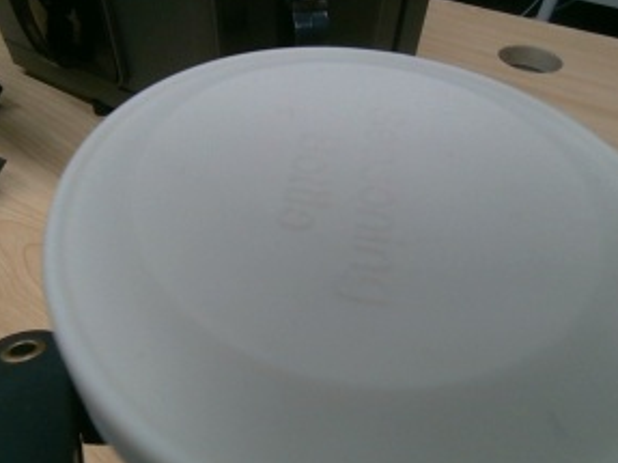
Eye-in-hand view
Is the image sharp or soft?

Soft and slightly blurry

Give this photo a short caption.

Round white object above a wooden table

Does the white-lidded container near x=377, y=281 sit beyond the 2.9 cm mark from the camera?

Yes.

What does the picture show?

A large round white object with faint lettering on its surface fills most of the view, with a wooden table and a dark boxy item behind it.

